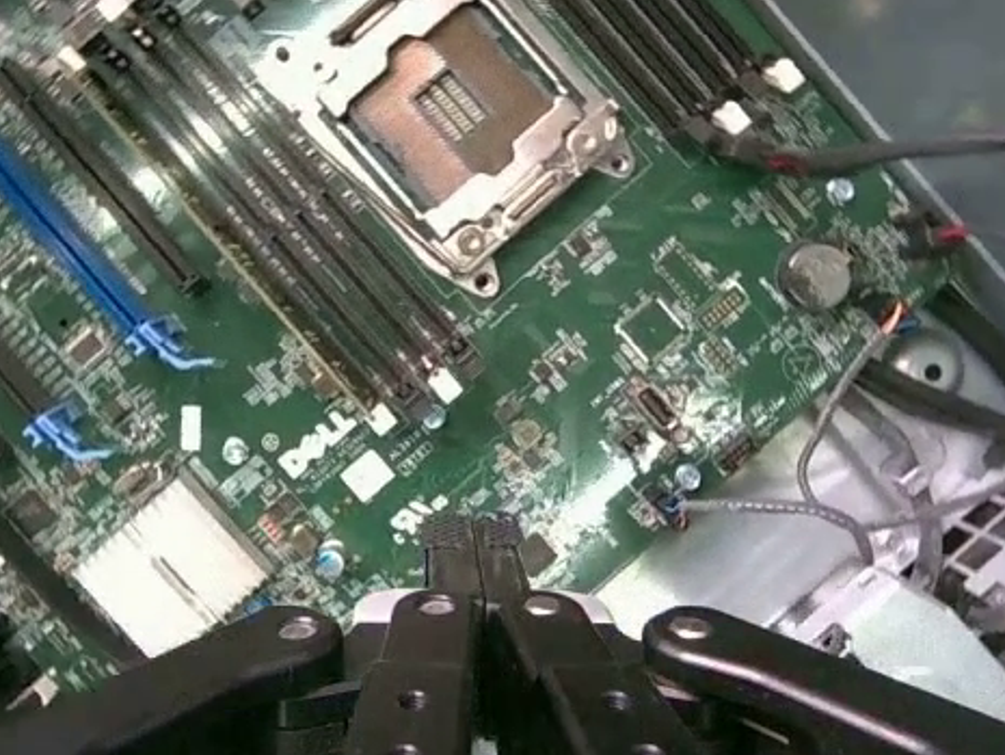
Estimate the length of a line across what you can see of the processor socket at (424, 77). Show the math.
Actual span ≈ 8.4 cm
Opposite edges: (360, 5), (542, 209)
Apparent span = √((542 - 360)² + (209 - 5)²) = 273 px
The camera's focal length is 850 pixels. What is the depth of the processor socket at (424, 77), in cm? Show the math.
Depth = focal length · actual span / apparent span = 850 · 8.4 / 273 = 26.2 cm
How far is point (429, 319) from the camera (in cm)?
26.0
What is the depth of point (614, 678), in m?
0.090
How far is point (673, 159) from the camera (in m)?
0.266
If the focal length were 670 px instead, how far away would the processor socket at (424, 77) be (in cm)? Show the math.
Depth = focal length · actual span / apparent span = 670 · 8.4 / 273 = 20.6 cm
